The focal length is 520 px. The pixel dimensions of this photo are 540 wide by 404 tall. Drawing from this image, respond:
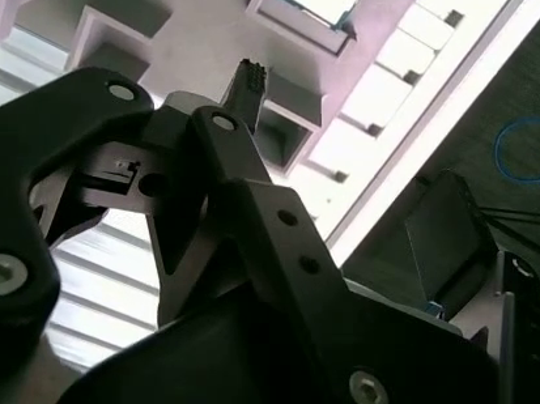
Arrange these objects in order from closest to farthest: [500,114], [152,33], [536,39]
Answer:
[152,33], [536,39], [500,114]

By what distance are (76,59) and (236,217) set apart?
0.20m

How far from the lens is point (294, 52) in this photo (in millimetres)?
284

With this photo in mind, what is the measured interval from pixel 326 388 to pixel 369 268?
1514 mm

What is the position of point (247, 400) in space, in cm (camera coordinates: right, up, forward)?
(-0.3, -2.5, 6.7)

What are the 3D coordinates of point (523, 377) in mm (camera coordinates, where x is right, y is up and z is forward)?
(40, -28, 80)

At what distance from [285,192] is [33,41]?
26.0 cm

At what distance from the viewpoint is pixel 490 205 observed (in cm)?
136.4

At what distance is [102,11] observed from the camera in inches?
9.53

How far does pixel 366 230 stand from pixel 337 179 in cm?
4.6

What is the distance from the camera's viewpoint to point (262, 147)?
0.955 ft

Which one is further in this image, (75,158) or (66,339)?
(66,339)

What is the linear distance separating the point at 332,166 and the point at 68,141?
25.5 centimetres

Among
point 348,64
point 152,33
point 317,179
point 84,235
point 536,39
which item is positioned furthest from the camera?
point 536,39

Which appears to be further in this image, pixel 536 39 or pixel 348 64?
pixel 536 39

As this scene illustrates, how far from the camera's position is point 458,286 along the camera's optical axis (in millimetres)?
126

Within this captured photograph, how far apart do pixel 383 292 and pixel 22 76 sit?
141.9 cm

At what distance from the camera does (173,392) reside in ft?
0.21

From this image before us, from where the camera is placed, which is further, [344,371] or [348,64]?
[348,64]

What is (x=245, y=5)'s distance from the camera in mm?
271

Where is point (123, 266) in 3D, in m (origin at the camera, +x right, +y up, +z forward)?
(-0.108, -0.047, 0.398)

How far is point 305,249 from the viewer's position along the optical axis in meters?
0.09

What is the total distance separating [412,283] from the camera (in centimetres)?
156.4
